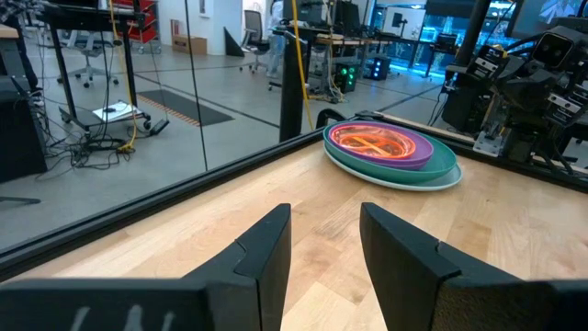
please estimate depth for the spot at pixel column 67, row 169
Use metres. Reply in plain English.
It's roughly 2.15 metres from the lens.

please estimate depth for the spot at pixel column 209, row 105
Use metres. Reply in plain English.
It's roughly 3.88 metres from the lens.

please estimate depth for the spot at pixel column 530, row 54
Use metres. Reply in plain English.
It's roughly 0.48 metres from the lens.

